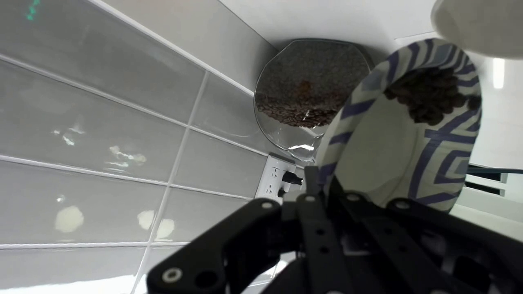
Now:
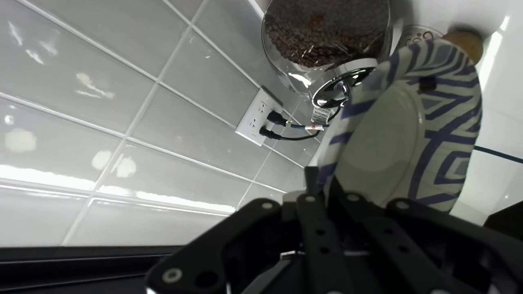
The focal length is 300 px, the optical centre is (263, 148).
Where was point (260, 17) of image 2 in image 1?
[252, 95]
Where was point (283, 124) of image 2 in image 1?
[299, 183]
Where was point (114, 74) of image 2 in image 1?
[127, 193]
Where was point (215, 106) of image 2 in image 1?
[228, 187]
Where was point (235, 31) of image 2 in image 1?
[231, 116]
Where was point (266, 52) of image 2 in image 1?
[263, 130]
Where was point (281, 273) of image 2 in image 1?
on the gripper
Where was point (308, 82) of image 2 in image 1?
[310, 150]
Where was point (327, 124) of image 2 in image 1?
hidden
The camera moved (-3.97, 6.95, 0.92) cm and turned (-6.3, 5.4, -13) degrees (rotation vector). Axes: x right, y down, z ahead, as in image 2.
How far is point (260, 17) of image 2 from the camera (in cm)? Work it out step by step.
Match in image 1: (252, 95)
Lens distortion: small
Without the rotation = (252, 95) rotated by (6.3, -5.4, 13) degrees = (240, 56)
Shift in y = 56 − 17 = 39 px
Pixels from centre = 56 − 148 = -92 px
Depth = (focal length × move down − pixels from centre × move ahead) / shift = (300 × 6.95 − (-92) × 0.92) / 39 = (2085 − (-84.64)) / 39 = 2169.64 / 39 = 55.6 cm
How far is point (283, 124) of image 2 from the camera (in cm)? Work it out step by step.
Match in image 1: (299, 183)
Lens distortion: small
Without the rotation = (299, 183) rotated by (6.3, -5.4, 13) degrees = (266, 154)
Shift in y = 154 − 124 = 30 px
Pixels from centre = 154 − 148 = 6 px
Depth = (focal length × move down − pixels from centre × move ahead) / shift = (300 × 6.95 − 6 × 0.92) / 30 = (2085 − 5.52) / 30 = 2079.48 / 30 = 69.3 cm
